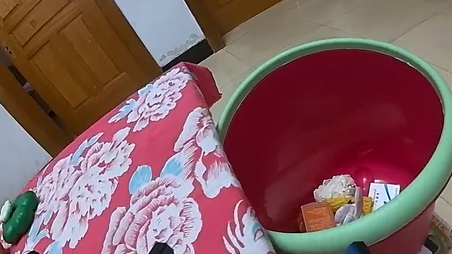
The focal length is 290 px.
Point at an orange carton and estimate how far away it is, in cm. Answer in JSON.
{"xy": [316, 217], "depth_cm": 40.1}
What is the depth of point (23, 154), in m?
1.54
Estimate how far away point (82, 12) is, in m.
1.45
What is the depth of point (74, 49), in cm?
159.1
